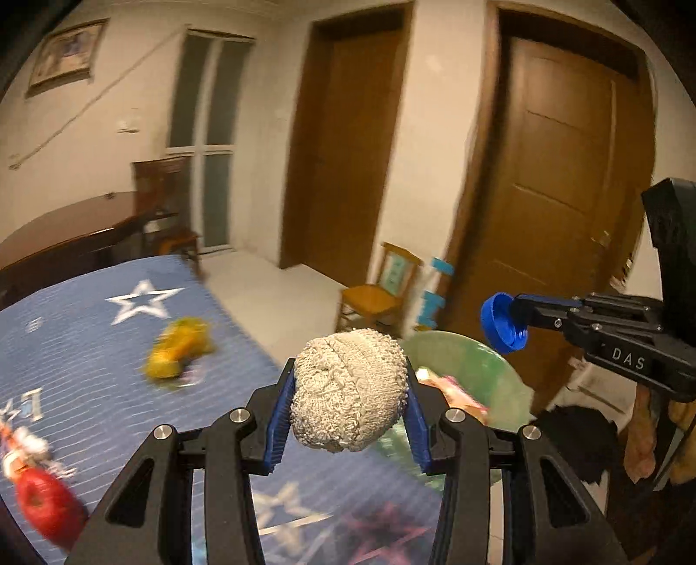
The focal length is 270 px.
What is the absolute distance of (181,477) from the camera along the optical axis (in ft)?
0.177

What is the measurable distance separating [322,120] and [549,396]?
247.7 centimetres

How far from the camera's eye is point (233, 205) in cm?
217.5

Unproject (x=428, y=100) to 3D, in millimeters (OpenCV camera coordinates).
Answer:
(401, -985, 1030)

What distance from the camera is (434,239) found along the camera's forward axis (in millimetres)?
1274

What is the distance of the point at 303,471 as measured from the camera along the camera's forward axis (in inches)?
7.65

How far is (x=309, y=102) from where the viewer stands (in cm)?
159.1

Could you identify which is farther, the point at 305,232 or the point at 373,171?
the point at 305,232

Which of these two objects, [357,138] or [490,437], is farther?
[357,138]

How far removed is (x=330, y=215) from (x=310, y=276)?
512mm

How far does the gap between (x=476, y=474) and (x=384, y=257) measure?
56.99 inches

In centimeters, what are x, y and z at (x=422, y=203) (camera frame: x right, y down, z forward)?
(37.3, -46.8, 125.6)

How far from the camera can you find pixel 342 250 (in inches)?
77.38

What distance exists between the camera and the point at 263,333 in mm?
1441

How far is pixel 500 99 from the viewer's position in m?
0.964

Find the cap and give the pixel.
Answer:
(503,321)

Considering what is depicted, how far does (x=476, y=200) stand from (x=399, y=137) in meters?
0.515

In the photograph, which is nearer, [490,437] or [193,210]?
[490,437]
